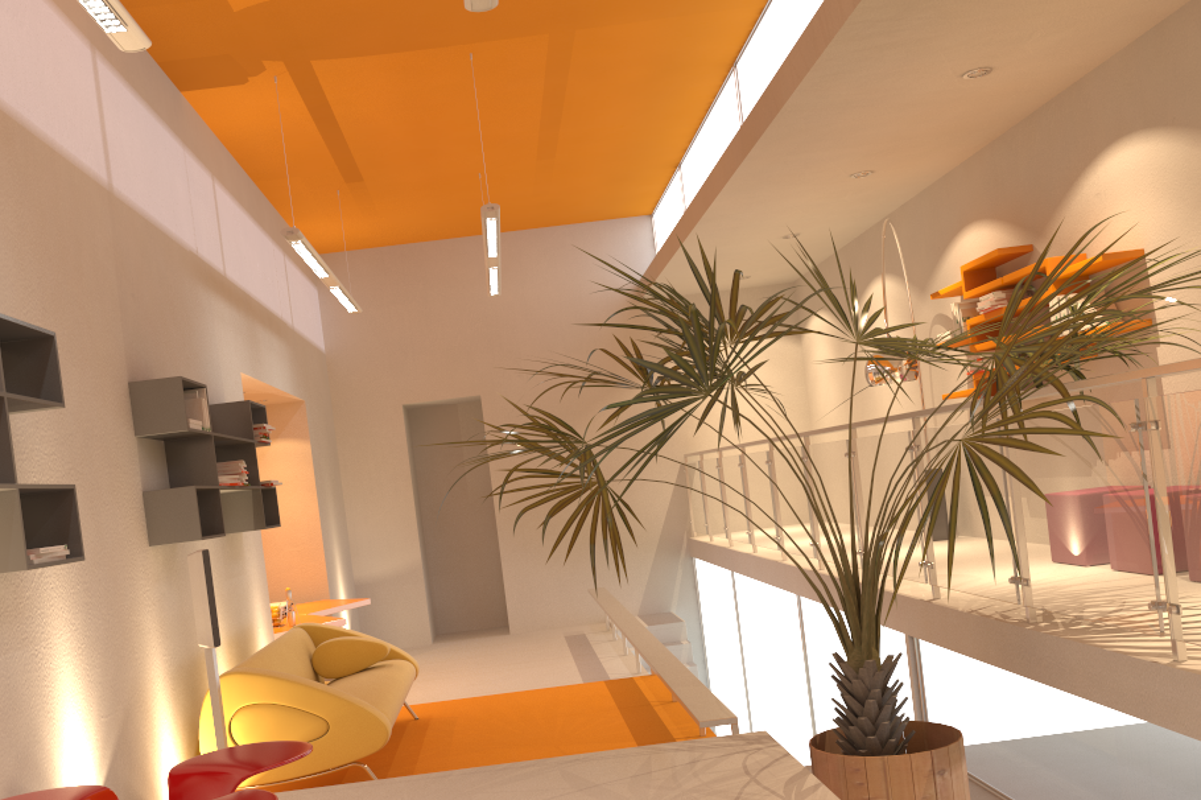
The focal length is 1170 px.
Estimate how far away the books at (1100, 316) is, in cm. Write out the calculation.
Endpoints: (1077, 330), (1120, 318)
Real size ≈ 23.7 cm
Apparent size = √((1120 − 1077)² + (330 − 318)²) = 45 px
Depth = focal length × real size ÷ apparent size = 1170 × 23.7 ÷ 45 = 616.2 cm
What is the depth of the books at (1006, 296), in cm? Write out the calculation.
Endpoints: (978, 301), (1029, 293)
Real size ≈ 32.4 cm
Apparent size = √((1029 − 978)² + (301 − 293)²) = 52 px
Depth = focal length × real size ÷ apparent size = 1170 × 32.4 ÷ 52 = 729.0 cm
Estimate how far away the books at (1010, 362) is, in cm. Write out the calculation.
Endpoints: (989, 362), (1026, 363)
Real size ≈ 22.8 cm
Apparent size = √((1026 − 989)² + (363 − 362)²) = 37 px
Depth = focal length × real size ÷ apparent size = 1170 × 22.8 ÷ 37 = 721.0 cm
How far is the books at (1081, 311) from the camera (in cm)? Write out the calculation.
Endpoints: (1060, 318), (1106, 319)
Real size ≈ 24.9 cm
Apparent size = √((1106 − 1060)² + (319 − 318)²) = 46 px
Depth = focal length × real size ÷ apparent size = 1170 × 24.9 ÷ 46 = 633.3 cm
